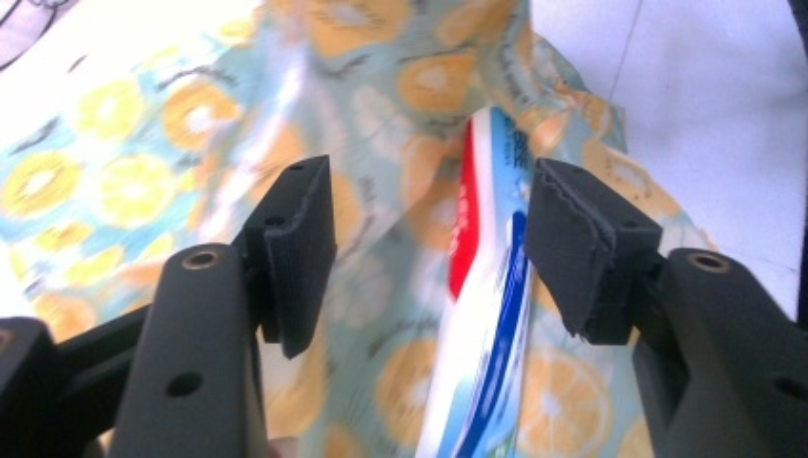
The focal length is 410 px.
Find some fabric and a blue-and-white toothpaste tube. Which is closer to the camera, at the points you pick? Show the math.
Fabric: at (136, 180), depth ~ 25.2 cm
Blue-and-white toothpaste tube: at (475, 388), depth ~ 16.2 cm
Comparison: 16.2 < 25.2
Closer to the camera: blue-and-white toothpaste tube
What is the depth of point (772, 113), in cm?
24.8
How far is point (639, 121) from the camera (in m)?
0.256
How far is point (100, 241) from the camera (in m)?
0.241
